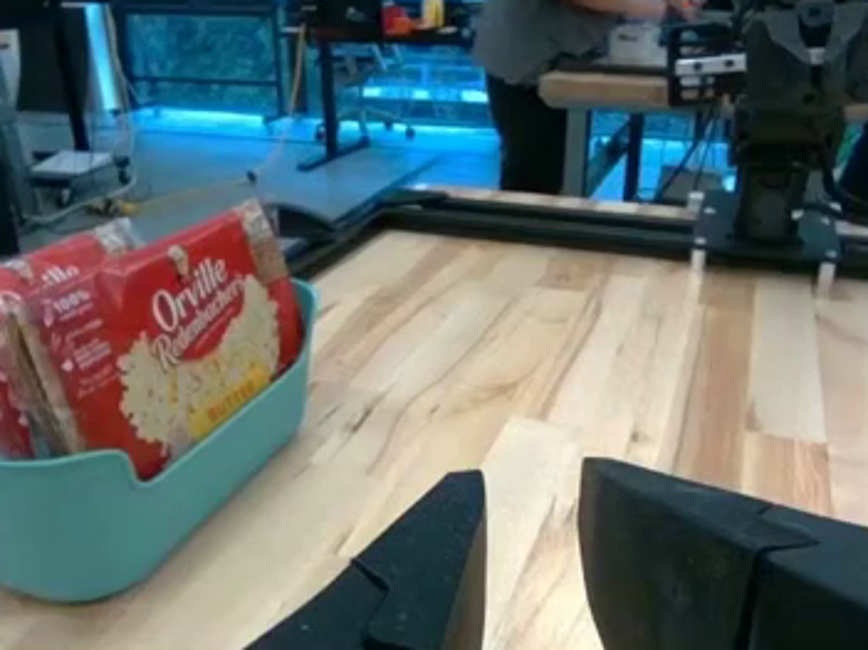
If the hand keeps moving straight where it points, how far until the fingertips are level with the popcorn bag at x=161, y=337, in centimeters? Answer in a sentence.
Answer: The fingertips would come level with the popcorn bag at x=161, y=337 after a forward move of 23.4 cm.
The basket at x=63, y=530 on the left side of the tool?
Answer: yep
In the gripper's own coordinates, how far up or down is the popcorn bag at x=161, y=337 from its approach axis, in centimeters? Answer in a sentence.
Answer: The TCP, moving up or down in the end effector's frame to center on the popcorn bag at x=161, y=337, needs to go 5.4 cm down.
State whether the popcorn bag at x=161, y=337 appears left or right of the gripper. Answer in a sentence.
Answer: Relative to the gripper, the popcorn bag at x=161, y=337 is on the left.
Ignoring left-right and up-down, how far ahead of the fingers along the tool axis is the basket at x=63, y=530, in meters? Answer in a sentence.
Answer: To be level with the basket at x=63, y=530, the gripper must still advance 0.164 m.
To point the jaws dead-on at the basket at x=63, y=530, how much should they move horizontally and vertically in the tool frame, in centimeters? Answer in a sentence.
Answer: The in-plane displacement from the gripper axis to the basket at x=63, y=530 amounts to 15.7 cm left and 10.7 cm down.
